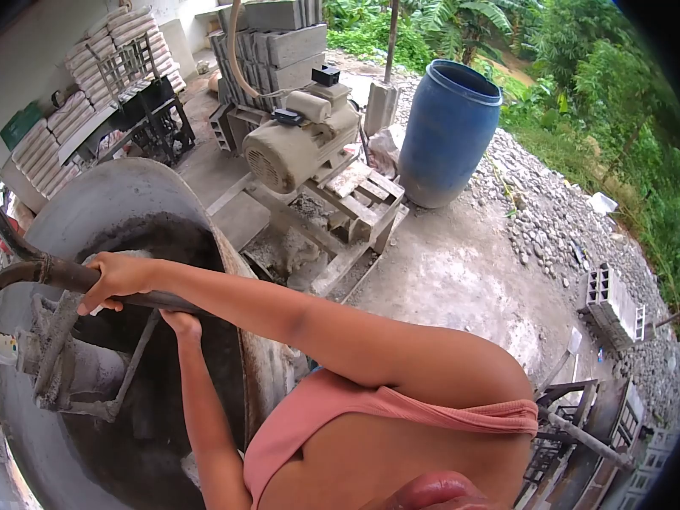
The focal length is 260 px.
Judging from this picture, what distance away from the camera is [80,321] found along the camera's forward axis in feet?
2.252

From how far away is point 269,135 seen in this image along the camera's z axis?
71.0cm

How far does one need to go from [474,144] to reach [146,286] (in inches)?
55.25

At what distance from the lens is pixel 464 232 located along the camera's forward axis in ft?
5.567

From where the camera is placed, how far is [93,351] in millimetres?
473

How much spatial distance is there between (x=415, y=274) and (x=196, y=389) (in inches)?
54.60

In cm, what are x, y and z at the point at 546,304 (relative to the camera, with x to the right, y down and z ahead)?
(156.1, 33.1, 147.5)

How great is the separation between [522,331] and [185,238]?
2004mm

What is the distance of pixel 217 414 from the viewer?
348 millimetres

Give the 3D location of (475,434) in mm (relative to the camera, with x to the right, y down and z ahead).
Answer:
(93, 114, 124)

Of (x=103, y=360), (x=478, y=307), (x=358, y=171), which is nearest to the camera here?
(x=103, y=360)

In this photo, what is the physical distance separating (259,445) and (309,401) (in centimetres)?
9.8

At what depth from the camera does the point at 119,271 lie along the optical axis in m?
0.230

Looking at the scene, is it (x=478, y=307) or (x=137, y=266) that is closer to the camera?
(x=137, y=266)

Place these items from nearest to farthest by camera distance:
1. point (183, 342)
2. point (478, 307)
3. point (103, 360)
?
1. point (183, 342)
2. point (103, 360)
3. point (478, 307)

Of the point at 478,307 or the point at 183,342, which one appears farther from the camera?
the point at 478,307

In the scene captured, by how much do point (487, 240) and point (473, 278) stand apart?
1.125ft

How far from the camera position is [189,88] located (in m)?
2.478

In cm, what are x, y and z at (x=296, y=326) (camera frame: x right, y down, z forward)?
(-5.5, 9.2, 32.7)

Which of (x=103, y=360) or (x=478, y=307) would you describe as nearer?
(x=103, y=360)

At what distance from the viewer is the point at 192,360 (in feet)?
1.230

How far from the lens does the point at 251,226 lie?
1652 millimetres

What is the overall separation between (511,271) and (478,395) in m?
1.818
